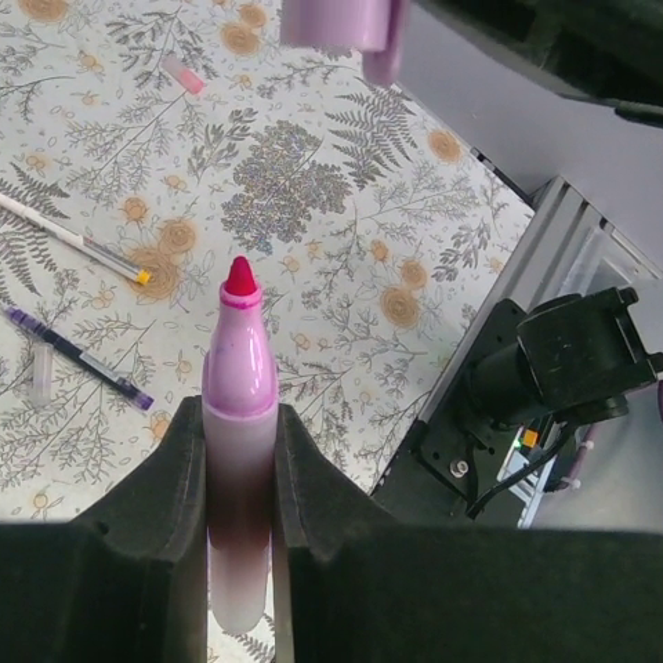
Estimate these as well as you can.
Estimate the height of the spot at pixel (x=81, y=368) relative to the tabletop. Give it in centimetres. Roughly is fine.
0 centimeters
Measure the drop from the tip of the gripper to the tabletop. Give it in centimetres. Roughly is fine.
26 centimeters
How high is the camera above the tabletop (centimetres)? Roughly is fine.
40 centimeters
